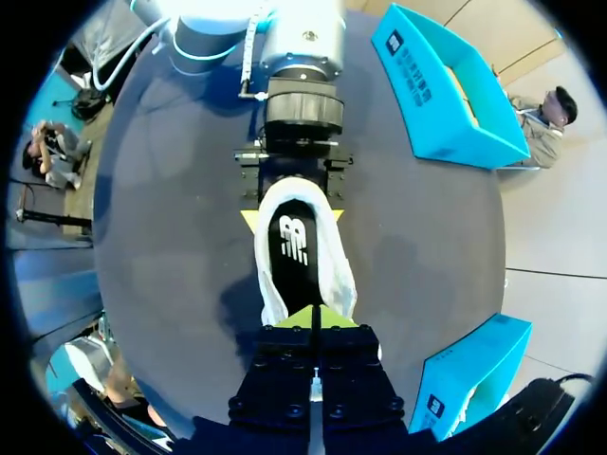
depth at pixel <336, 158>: 20.8 centimeters.
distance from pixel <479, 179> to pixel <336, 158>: 40.0 centimeters.
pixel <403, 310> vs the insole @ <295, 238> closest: The insole @ <295, 238>.
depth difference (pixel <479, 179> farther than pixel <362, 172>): 5.7 centimeters.
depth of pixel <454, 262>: 32.6 centimeters.
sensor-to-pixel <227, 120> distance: 25.9 centimeters.
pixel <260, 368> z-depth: 6.2 centimeters.
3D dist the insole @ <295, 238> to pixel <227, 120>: 22.1 centimeters.
